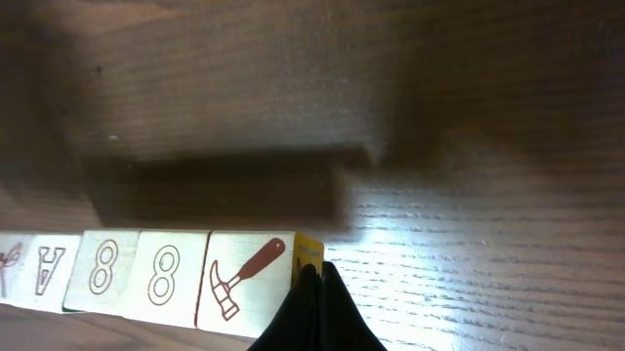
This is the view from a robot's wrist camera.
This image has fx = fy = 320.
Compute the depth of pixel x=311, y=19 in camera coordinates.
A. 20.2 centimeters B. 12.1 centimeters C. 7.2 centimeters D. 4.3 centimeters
B. 12.1 centimeters
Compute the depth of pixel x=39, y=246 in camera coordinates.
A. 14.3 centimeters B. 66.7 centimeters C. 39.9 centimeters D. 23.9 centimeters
A. 14.3 centimeters
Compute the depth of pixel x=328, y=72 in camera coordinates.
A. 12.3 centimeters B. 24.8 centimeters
A. 12.3 centimeters
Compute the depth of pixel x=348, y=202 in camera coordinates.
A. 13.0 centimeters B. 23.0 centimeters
A. 13.0 centimeters
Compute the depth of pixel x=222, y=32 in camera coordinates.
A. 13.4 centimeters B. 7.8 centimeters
A. 13.4 centimeters
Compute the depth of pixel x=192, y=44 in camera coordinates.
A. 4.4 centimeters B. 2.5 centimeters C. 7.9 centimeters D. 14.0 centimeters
D. 14.0 centimeters
